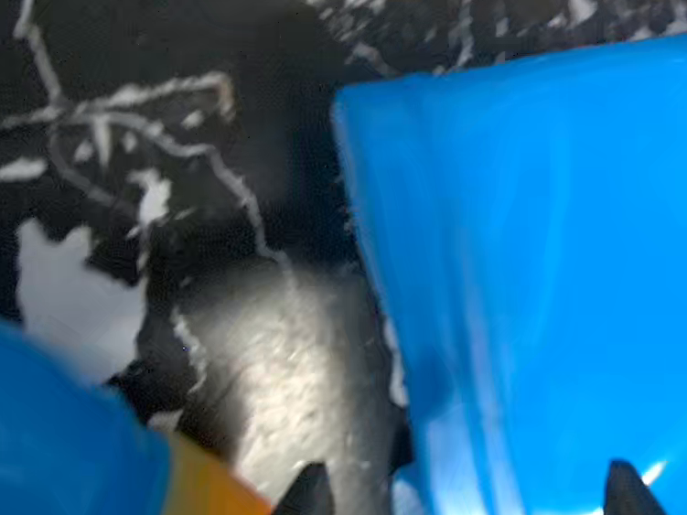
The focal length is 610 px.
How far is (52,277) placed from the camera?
132 mm

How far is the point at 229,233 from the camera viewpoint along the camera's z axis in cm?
13.8

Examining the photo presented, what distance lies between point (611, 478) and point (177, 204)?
0.307 feet

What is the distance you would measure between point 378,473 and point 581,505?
0.167ft

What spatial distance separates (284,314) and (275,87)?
0.155 ft

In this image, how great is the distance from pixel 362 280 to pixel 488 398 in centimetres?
4.2

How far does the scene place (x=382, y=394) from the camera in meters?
0.159

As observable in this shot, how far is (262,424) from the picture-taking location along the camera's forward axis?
15.1 centimetres

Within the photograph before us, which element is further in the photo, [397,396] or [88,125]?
[397,396]

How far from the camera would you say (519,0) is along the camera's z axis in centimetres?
14.2

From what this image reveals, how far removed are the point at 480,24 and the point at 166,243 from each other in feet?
0.274

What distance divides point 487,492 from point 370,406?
0.040m

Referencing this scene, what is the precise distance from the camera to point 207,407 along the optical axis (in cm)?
14.7

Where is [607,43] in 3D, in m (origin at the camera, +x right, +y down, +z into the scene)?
(0.072, -0.054, 0.152)

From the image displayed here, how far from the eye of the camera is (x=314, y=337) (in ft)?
0.491

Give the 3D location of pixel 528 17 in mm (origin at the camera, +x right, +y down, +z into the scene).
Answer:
(47, -57, 144)

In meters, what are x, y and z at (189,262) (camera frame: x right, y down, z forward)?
(-0.030, 0.000, 0.137)

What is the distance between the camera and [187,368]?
0.143m

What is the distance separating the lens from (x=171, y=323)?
0.140m
